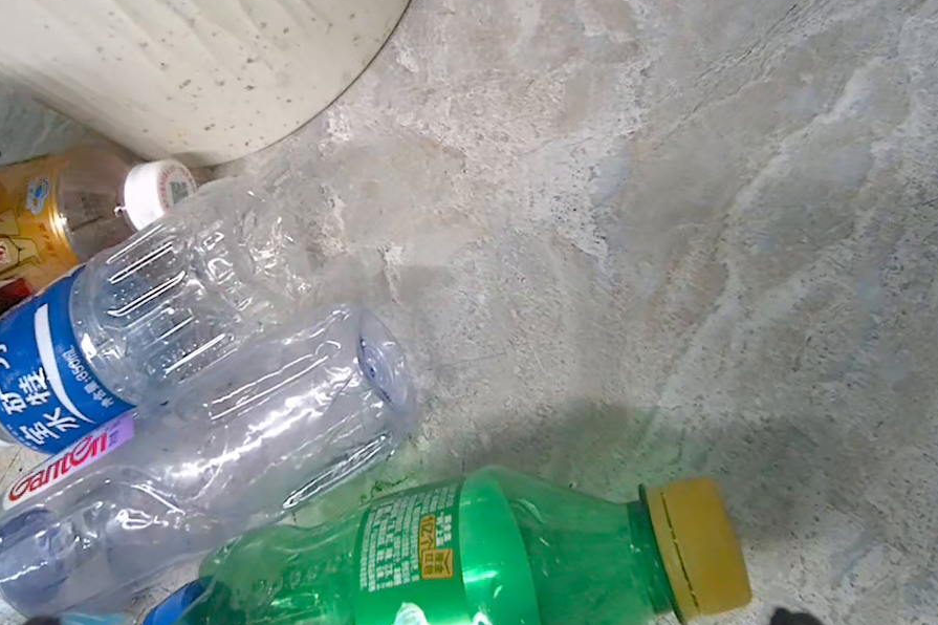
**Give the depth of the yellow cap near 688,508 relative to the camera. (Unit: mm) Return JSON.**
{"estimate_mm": 174}

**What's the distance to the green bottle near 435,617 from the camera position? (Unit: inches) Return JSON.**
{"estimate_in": 6.8}

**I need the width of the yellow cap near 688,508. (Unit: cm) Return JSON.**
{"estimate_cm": 1.8}

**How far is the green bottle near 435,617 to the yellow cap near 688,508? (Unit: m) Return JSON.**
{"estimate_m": 0.066}

